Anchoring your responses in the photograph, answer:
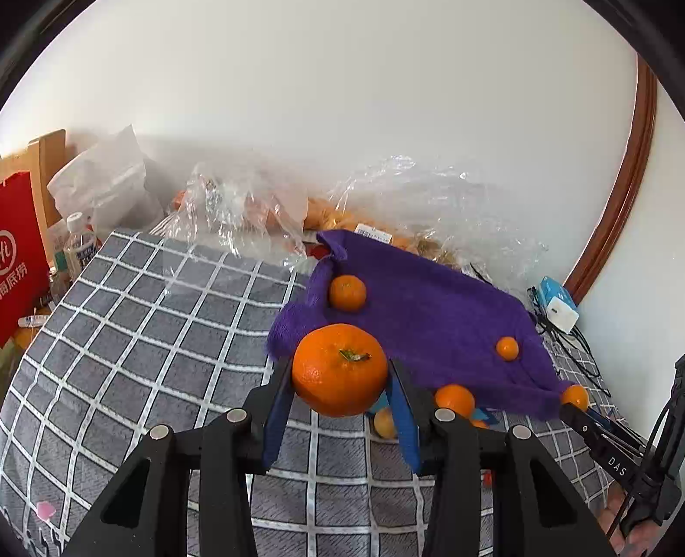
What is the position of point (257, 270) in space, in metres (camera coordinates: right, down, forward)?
(-0.095, -0.010, 0.289)

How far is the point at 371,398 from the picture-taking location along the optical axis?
0.099 metres

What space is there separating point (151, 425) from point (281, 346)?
12.2 centimetres

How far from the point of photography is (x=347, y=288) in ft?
0.886

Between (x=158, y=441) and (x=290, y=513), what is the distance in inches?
4.58

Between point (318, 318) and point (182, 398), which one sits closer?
point (182, 398)

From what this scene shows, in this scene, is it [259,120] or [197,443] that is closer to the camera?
[197,443]

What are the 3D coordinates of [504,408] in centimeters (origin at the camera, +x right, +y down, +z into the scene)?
(17.8, 13.9, 22.6)

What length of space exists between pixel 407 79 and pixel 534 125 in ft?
0.929

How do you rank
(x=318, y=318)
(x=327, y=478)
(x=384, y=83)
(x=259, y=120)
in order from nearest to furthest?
(x=327, y=478) → (x=318, y=318) → (x=384, y=83) → (x=259, y=120)

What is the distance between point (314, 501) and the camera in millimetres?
125

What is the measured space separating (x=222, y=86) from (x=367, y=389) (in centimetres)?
52.2

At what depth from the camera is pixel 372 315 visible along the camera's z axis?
290 mm

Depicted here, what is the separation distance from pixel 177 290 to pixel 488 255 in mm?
503

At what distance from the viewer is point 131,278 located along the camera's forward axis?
0.719ft

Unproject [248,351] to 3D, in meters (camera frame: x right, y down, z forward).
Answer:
(-0.079, 0.061, 0.209)

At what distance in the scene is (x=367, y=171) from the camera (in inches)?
16.16

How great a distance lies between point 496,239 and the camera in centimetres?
43.9

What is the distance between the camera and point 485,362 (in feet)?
0.916

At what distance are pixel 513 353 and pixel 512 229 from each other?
0.251 m

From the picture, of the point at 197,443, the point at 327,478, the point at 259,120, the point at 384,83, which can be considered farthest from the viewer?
the point at 259,120

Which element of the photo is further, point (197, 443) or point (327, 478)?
point (327, 478)

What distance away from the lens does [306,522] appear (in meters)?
0.111
